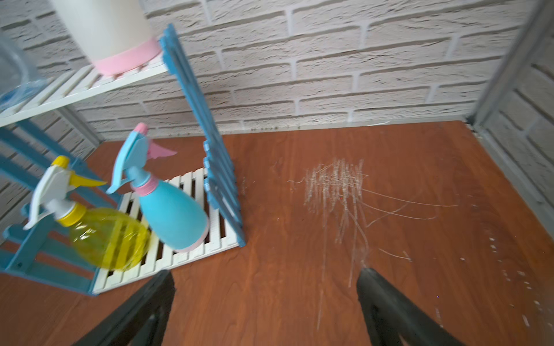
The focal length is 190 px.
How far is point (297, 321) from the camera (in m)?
0.284
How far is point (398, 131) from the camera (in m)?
0.481
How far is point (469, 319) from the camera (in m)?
0.250
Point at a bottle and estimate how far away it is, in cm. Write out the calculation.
Location: (176, 216)
Opposite edges: (119, 152), (207, 230)
Span in pixels = √((207 - 119)² + (230 - 152)²) = 118 px
True span ≈ 19.3 cm
Depth = focal length · true span / span in pixels = 190 · 19.3 / 118 = 31.1 cm
